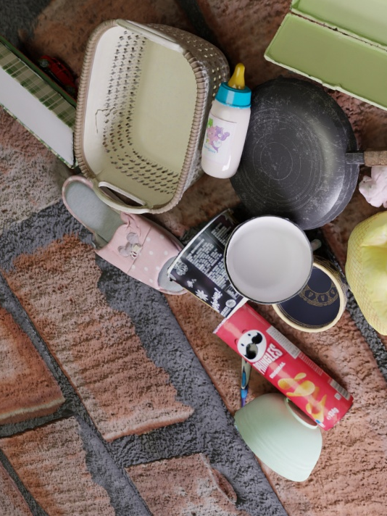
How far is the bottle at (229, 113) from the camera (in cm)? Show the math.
Opposite edges: (241, 63), (216, 178)
True span across the line of sight ~ 14.8 cm
Apparent span = sqrt((241 - 216)**2 + (178 - 63)**2) = 118 px
Focal length ~ 660 px
Depth = focal length * true span / apparent span = 660 * 14.8 / 118 = 82.8 cm
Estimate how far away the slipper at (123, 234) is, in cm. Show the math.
Opposite edges: (65, 180), (184, 292)
True span across the line of sight ~ 26.4 cm
Apparent span = sqrt((184 - 65)**2 + (292 - 180)**2) = 163 px
Depth = focal length * true span / apparent span = 660 * 26.4 / 163 = 106.9 cm
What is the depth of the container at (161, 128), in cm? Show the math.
Opposite edges: (152, 23), (152, 213)
True span across the line of sight ~ 25.8 cm
Apparent span = 213 - 23 = 190 px
Depth = focal length * true span / apparent span = 660 * 25.8 / 190 = 89.6 cm
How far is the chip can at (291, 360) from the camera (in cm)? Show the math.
Opposite edges: (229, 316), (342, 417)
True span across the line of sight ~ 23.4 cm
Apparent span = sqrt((342 - 229)**2 + (417 - 316)**2) = 152 px
Depth = focal length * true span / apparent span = 660 * 23.4 / 152 = 101.6 cm
